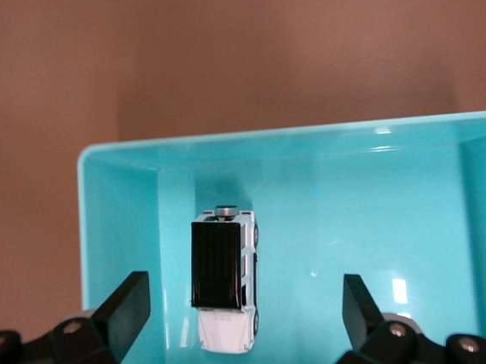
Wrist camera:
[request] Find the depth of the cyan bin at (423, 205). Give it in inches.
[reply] 11.8
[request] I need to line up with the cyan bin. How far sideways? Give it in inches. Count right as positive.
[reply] 5.9
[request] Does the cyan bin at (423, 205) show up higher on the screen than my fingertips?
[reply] yes
